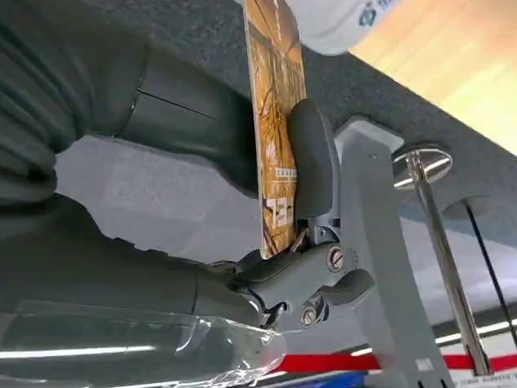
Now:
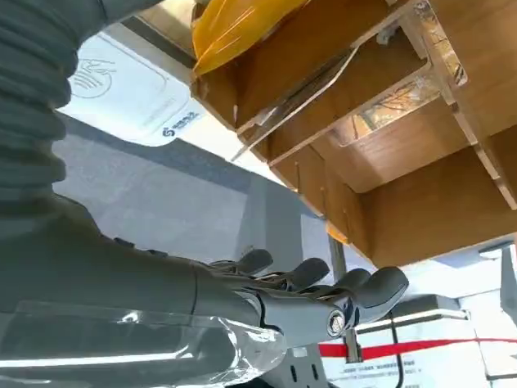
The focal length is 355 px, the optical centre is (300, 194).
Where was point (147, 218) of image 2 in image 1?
[234, 233]
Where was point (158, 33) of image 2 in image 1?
out of view
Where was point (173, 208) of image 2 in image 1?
[259, 220]
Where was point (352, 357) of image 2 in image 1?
[481, 369]
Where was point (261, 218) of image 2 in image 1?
[358, 218]
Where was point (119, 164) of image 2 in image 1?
[205, 179]
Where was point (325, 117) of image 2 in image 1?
out of view
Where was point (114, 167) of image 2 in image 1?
[201, 183]
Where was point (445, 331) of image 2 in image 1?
out of view
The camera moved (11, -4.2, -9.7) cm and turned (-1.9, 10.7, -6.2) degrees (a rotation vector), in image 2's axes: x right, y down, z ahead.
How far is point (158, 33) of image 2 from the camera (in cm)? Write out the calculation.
Same point in image 1: out of view, so can't triangulate
Depth by eye: about 21.5 cm
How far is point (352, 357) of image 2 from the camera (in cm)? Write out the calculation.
Same point in image 1: (481, 369)
Lens distortion: small
With the camera's turn undone = (481, 369) rotated by (1.9, -10.7, 6.2) degrees = (385, 357)
Parallax in x = 385 - 352 = 33 px
Pixels from centre = 385 - 300 = 85 px
Depth = (focal length * move right - pixels from centre * move ahead) / parallax = (355 * 11 - 85 * (-9.7)) / 33 = (3905 - (-824.5)) / 33 = 4729.5 / 33 = 143.3 cm
